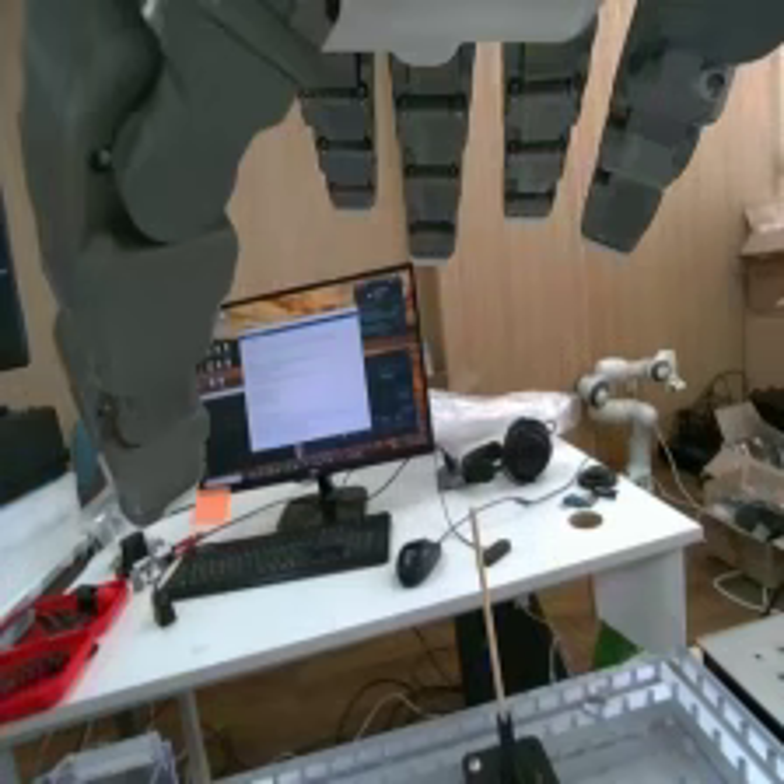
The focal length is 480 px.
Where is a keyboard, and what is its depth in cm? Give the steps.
Location: (285, 558)
Edge pixels: (174, 576), (388, 538)
Size in pixels = sqrt((388 - 174)^2 + (576 - 538)^2) = 217 px
Actual size: about 42.3 cm
Distance from the camera = focal length * actual size / size in pixels = 480 * 42.3 / 217 = 93.6 cm
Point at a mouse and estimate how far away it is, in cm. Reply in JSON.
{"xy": [418, 558], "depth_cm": 79.2}
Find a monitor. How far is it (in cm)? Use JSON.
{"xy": [320, 383], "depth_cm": 105.4}
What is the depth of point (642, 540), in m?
0.773
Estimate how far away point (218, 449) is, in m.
1.061
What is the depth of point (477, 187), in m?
2.459
